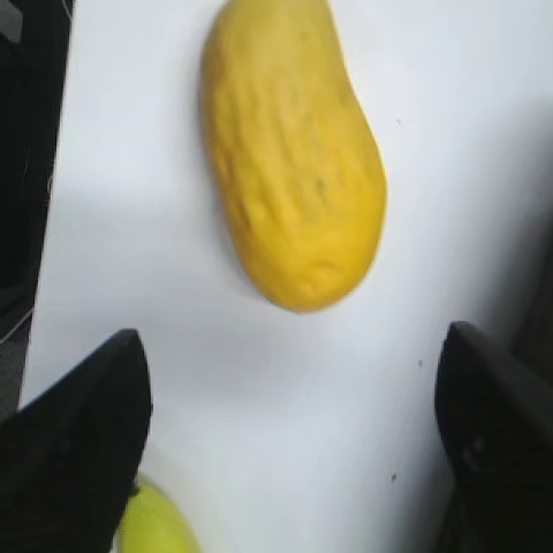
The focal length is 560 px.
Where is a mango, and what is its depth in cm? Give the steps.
Pixel: (290, 157)
Edge pixels: (212, 173), (369, 127)
Span in pixels = √((369 - 212)² + (173 - 127)²) = 164 px
Real span ≈ 5.6 cm
Distance from the camera = focal length · real span / span in pixels = 560 · 5.6 / 164 = 19.1 cm
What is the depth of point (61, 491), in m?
0.077
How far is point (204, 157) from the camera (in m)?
0.227
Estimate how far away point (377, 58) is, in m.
0.234
